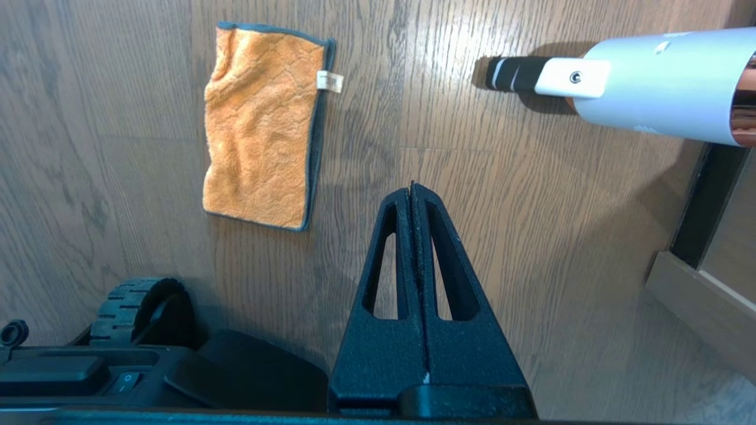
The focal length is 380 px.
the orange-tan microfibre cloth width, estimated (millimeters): 139
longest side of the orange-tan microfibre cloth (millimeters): 235
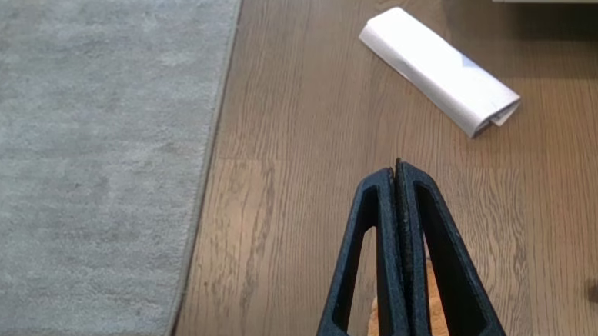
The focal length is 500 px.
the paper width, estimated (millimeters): 100
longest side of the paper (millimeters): 311
